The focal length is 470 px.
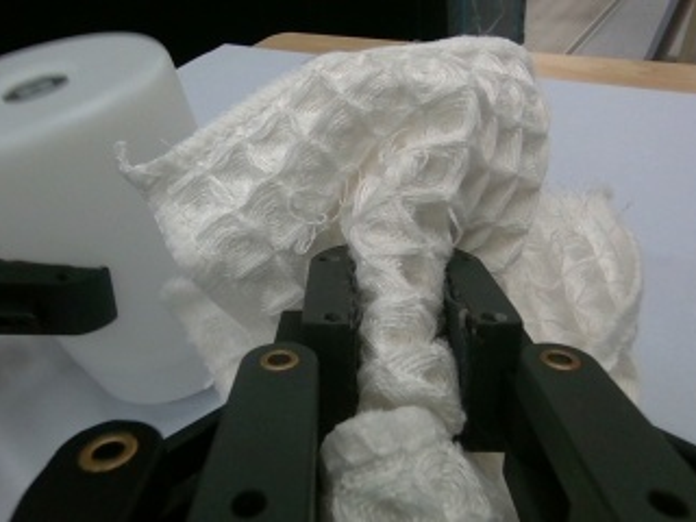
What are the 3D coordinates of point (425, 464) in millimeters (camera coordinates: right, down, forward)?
(11, 29, 68)

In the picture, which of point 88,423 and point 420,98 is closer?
point 420,98

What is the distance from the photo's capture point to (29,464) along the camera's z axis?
0.656ft

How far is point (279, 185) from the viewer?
99mm

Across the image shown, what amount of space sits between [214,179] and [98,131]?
0.167 feet

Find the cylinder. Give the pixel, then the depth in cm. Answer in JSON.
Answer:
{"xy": [46, 196], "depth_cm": 13.2}

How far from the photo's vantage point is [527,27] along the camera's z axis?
7.048 feet

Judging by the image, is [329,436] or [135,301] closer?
[329,436]

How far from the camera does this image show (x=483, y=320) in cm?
7.6

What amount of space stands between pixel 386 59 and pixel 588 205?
0.288 ft

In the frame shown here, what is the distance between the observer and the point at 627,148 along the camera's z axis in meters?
0.285

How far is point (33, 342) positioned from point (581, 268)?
269 mm

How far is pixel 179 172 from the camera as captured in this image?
106mm

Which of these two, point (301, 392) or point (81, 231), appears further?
point (81, 231)

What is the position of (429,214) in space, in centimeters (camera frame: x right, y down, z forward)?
(1.6, -0.9, 9.4)

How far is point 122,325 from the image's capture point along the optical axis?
166 millimetres

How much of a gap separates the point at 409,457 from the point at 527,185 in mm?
74

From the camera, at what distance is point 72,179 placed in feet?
0.432
